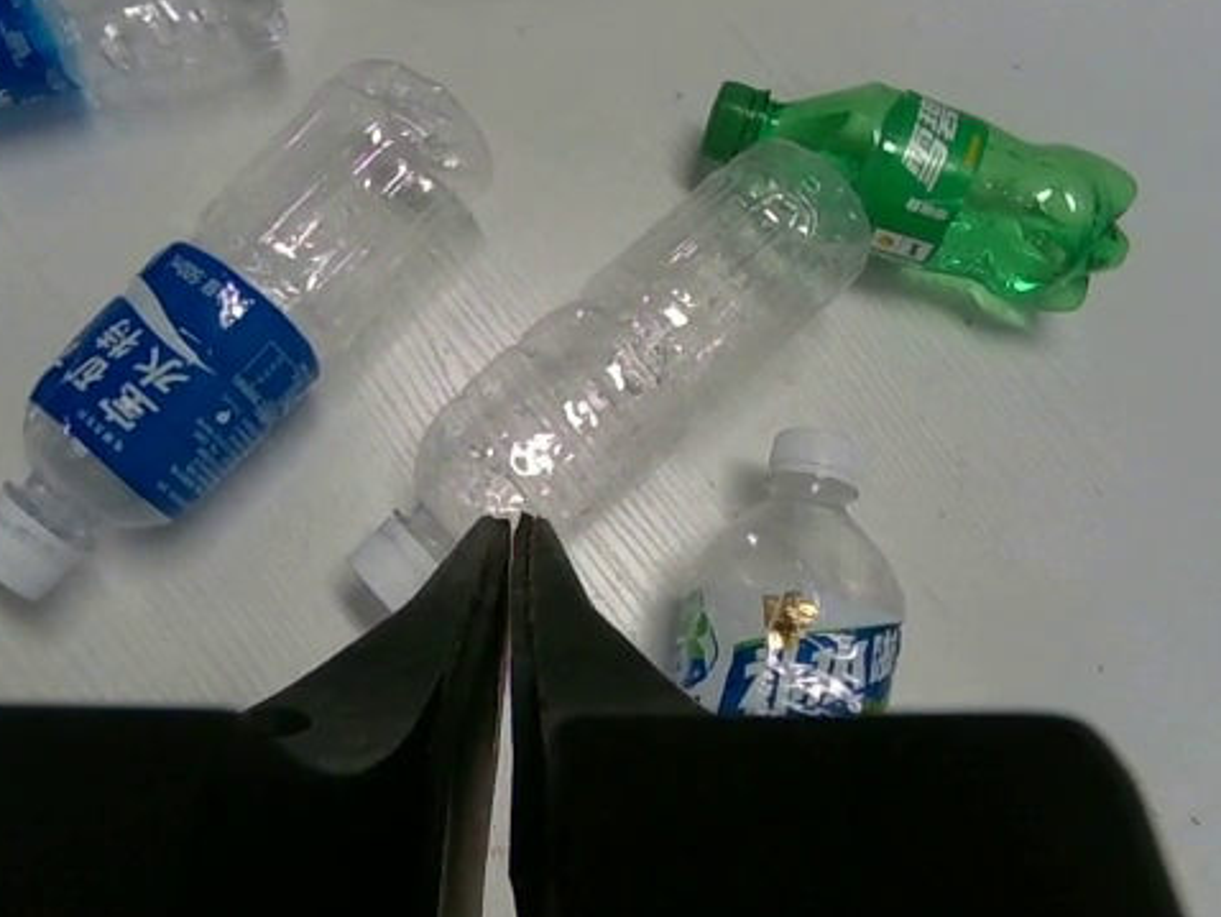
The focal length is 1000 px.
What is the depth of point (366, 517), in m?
0.354
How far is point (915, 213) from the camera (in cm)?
36.2
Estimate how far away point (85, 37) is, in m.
0.351
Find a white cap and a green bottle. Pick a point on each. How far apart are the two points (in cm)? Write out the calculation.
White cap: pixel (11, 545), depth ≈ 29.3 cm
Green bottle: pixel (994, 210), depth ≈ 36.3 cm
Offset in the image plane ≈ 34.1 cm
Depth offset = 36.3 - 29.3 = 7.0 cm
Straight-line distance = √(offset in the image plane² + depth offset²) = √(34.1² + 7.0²) = 34.8 cm
